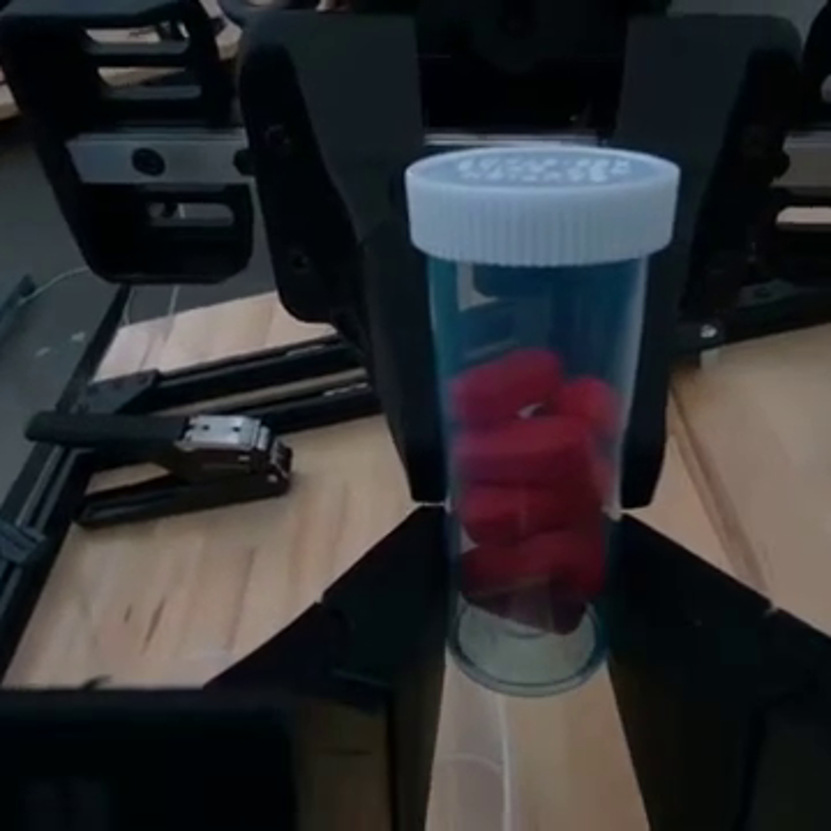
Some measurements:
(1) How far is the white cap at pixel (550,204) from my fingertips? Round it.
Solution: The gap is 6 cm.
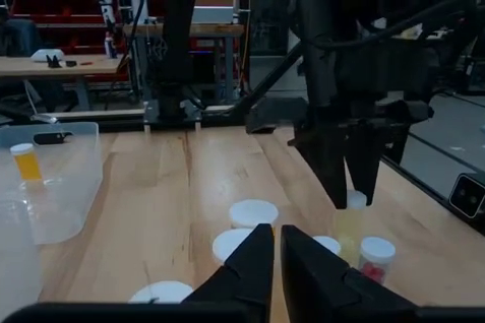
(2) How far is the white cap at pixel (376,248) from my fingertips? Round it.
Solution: The gap is 18 cm.
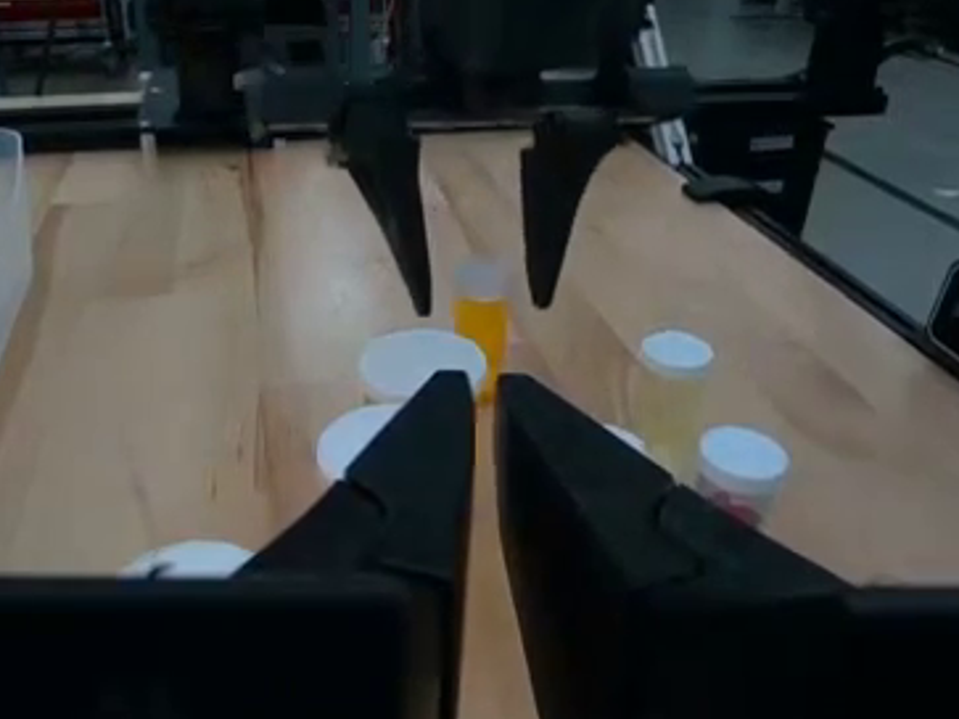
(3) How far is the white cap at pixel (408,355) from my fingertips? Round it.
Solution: The gap is 20 cm.
